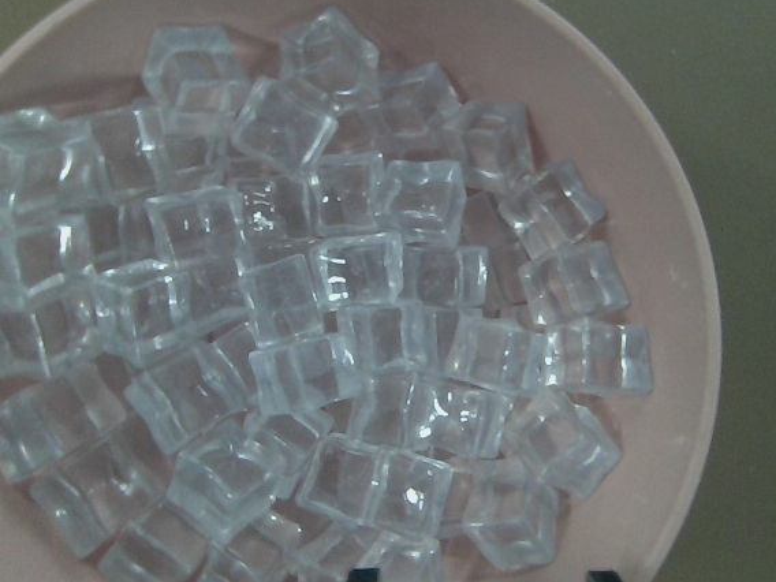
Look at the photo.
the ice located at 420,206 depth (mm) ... 215
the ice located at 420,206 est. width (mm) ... 29
